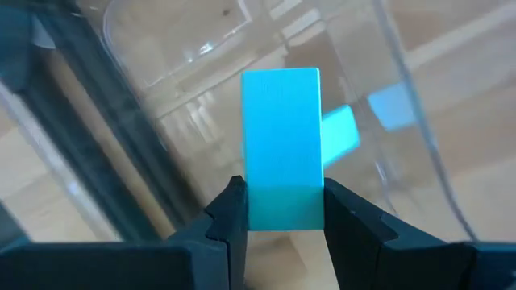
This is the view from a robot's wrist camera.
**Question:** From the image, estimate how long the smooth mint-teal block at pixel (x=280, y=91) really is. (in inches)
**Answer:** 2.2 inches

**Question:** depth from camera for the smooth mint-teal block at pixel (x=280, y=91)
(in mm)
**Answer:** 93 millimeters

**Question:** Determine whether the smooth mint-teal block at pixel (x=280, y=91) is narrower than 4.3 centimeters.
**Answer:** Yes

